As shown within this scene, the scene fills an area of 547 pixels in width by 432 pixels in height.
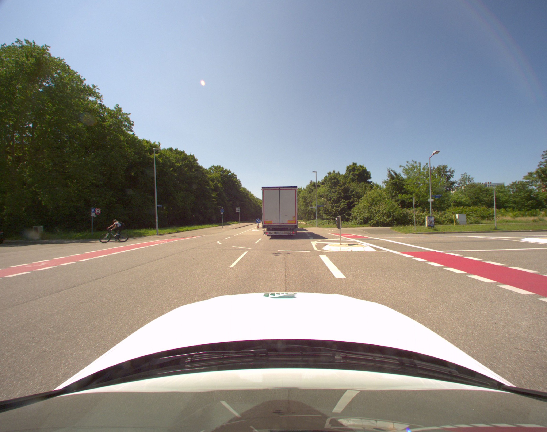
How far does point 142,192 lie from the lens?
123 ft

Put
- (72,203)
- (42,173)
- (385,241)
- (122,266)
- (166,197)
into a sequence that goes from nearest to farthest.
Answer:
1. (122,266)
2. (385,241)
3. (42,173)
4. (72,203)
5. (166,197)

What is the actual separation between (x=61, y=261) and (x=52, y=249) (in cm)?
708

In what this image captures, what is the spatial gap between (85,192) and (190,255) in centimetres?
2643

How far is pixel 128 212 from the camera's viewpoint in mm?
29185

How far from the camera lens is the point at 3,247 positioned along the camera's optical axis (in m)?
14.9

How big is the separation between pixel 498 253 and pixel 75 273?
14.0 metres

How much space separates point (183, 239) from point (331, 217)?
923 inches

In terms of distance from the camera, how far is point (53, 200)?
75.5 ft

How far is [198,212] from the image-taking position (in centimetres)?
4491

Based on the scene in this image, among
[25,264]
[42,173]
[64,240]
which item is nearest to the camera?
[25,264]

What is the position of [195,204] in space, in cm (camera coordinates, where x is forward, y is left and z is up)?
(4556, 1819, 226)

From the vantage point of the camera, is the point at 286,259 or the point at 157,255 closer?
the point at 286,259

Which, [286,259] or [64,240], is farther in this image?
[64,240]

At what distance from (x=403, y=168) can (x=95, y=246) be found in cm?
3382

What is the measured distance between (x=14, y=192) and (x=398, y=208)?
48192 millimetres

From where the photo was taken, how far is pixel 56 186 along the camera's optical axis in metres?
23.5

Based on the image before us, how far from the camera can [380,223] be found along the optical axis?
25041 millimetres

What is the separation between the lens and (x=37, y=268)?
6996 millimetres

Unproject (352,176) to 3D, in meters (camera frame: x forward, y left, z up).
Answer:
(40.05, -14.68, 7.42)

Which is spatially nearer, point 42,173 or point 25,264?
point 25,264

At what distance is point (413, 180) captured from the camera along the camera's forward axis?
1081 inches

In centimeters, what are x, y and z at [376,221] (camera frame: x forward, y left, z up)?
(2468, -1191, -78)
